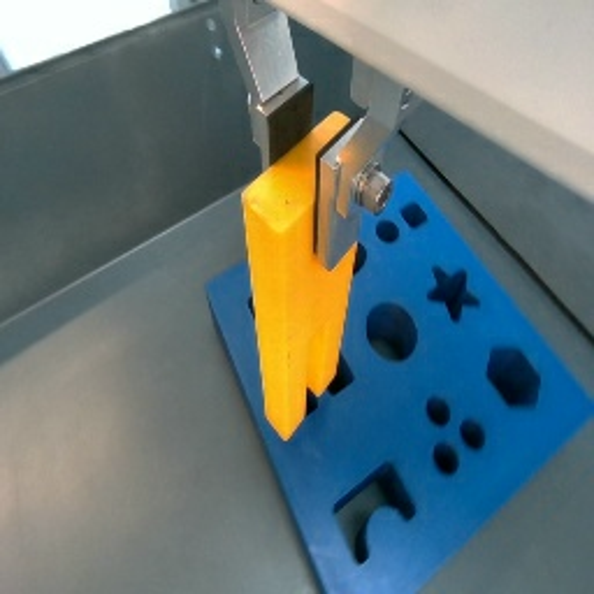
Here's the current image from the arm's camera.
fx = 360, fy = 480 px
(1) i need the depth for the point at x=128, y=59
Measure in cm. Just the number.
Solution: 32.3
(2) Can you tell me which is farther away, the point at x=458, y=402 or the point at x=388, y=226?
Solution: point at x=388, y=226
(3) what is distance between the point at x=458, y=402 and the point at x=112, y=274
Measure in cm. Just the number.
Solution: 34.4
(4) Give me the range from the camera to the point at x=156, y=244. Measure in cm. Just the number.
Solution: 40.0
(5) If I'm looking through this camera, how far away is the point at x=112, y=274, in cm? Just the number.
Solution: 38.3
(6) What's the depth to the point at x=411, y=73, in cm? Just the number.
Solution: 7.3
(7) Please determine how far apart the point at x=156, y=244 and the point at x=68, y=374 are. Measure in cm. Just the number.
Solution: 13.2
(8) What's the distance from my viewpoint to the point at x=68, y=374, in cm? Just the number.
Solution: 33.4
